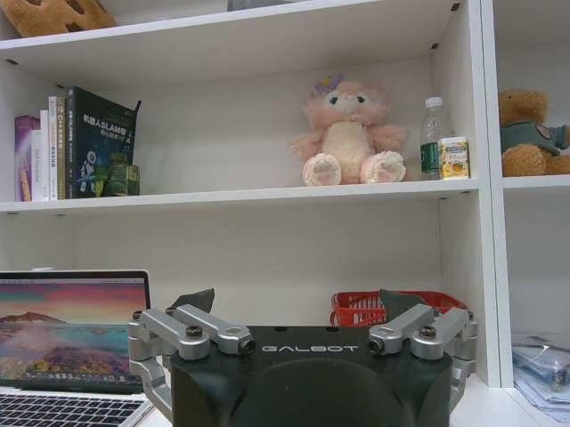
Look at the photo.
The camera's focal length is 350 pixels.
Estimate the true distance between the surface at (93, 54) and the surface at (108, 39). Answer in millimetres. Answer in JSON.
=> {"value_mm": 84}
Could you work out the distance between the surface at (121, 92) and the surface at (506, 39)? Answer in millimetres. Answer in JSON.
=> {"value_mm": 949}
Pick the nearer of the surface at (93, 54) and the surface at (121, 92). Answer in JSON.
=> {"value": "surface at (93, 54)"}
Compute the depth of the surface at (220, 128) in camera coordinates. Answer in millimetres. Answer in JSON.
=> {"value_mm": 903}
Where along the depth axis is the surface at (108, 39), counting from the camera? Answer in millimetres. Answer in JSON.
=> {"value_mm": 707}
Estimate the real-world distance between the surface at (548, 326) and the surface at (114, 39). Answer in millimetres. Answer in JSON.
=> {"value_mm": 1119}
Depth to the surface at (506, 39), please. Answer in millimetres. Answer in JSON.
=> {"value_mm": 756}
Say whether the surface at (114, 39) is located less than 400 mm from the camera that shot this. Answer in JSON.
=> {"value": false}
